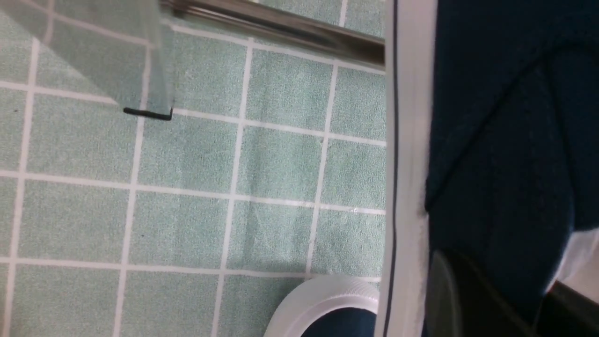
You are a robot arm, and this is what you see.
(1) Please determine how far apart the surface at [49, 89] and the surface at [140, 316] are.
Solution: 0.117 m
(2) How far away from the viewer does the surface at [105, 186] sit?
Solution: 0.204 m
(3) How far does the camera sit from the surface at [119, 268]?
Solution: 0.208 m
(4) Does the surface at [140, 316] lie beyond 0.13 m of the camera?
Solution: Yes
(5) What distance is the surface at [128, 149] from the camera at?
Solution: 0.206 m
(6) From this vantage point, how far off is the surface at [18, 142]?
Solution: 0.192 m
